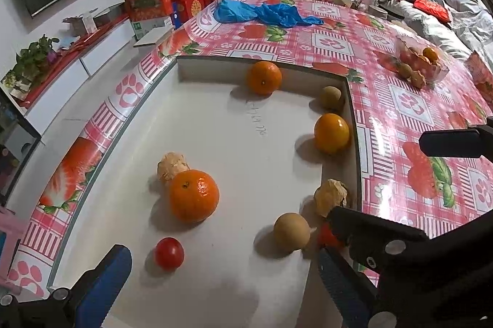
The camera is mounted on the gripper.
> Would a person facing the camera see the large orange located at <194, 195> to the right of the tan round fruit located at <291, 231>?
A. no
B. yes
B
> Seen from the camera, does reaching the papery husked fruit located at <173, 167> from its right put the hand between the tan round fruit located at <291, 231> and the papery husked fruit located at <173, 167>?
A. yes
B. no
A
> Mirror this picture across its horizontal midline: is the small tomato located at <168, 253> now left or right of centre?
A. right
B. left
B
